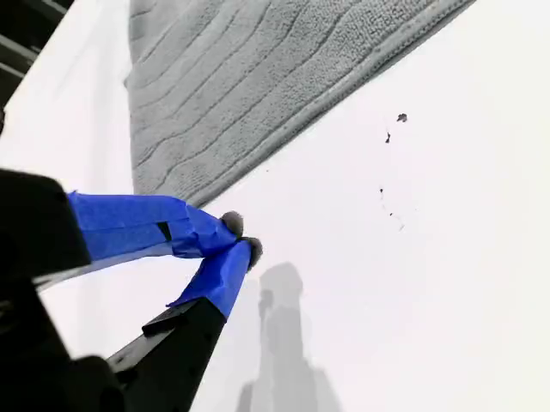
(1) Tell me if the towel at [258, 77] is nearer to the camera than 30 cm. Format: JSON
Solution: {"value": true}
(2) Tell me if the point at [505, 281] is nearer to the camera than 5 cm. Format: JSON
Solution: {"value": false}
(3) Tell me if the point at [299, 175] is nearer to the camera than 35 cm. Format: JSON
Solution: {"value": true}
